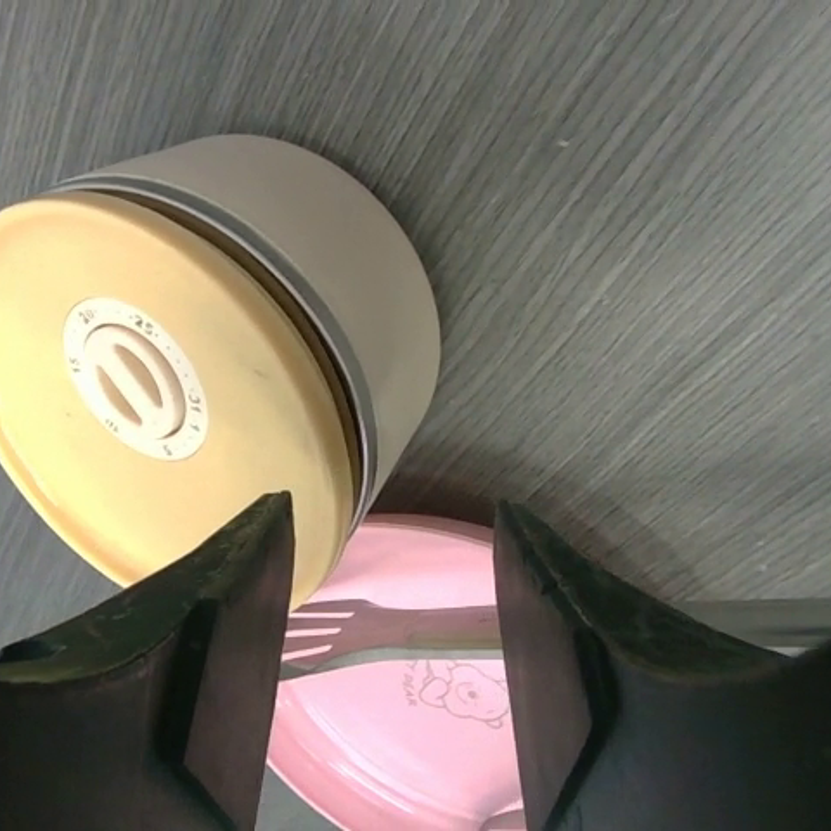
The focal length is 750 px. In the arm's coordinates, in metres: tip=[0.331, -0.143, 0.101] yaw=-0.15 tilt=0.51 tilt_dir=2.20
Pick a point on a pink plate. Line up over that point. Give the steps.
Pink plate: at (433, 729)
Where the gripper would land: (503, 345)
Gap right in the picture ≈ -0.019 m
Gap up in the picture ≈ -0.180 m
Picture right, in the arm's axes = (cos(yaw), sin(yaw)) = (cos(-0.15), sin(-0.15)) = (0.989, -0.149)
Picture up, in the arm's axes = (-sin(yaw), cos(yaw)) = (0.149, 0.989)
Move = gap right × picture right + gap up × picture up = -0.019 × (0.989, -0.149) + (-0.180) × (0.149, 0.989) = (-0.046, -0.175) m
Target = tip + move = (0.331, -0.143) + (-0.046, -0.175) = (0.285, -0.318) m
Distance to move = √((-0.046)² + (-0.175)²) = 0.181 m
Lined up already (within 0.02 m)? 0.181 ≥ 0.02, so no
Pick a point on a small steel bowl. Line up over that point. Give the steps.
Small steel bowl: at (362, 331)
Where the gripper would land: (503, 345)
Gap right in the picture ≈ -0.019 m
Gap up in the picture ≈ 0.024 m
Picture right, in the arm's axes = (cos(yaw), sin(yaw)) = (cos(-0.15), sin(-0.15)) = (0.989, -0.149)
Picture up, in the arm's axes = (-sin(yaw), cos(yaw)) = (0.149, 0.989)
Move = gap right × picture right + gap up × picture up = -0.019 × (0.989, -0.149) + 0.024 × (0.149, 0.989) = (-0.015, 0.027) m
Target = tip + move = (0.331, -0.143) + (-0.015, 0.027) = (0.316, -0.116) m
Distance to move = √((-0.015)² + 0.027²) = 0.031 m
Lined up already (within 0.02 m)? 0.031 ≥ 0.02, so no
